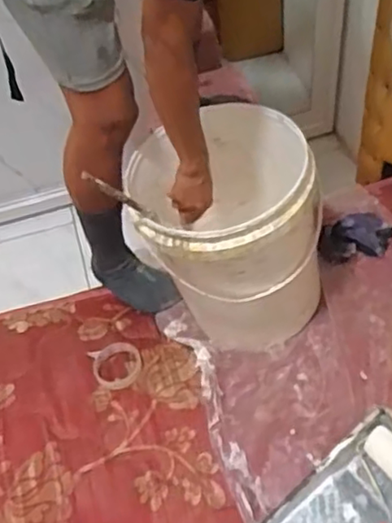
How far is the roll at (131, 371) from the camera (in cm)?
116.0
